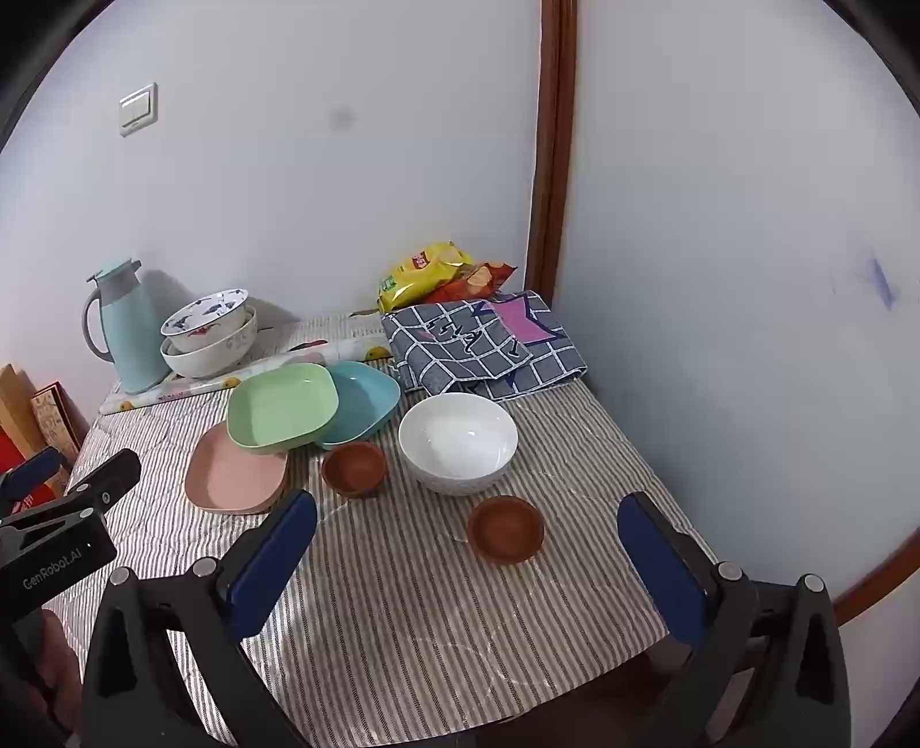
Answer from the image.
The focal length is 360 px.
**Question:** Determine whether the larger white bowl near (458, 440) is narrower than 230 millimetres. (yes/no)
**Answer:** yes

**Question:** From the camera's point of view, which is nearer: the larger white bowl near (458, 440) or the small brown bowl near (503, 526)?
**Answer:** the small brown bowl

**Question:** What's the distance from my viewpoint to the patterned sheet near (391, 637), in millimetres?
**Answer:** about 247 millimetres

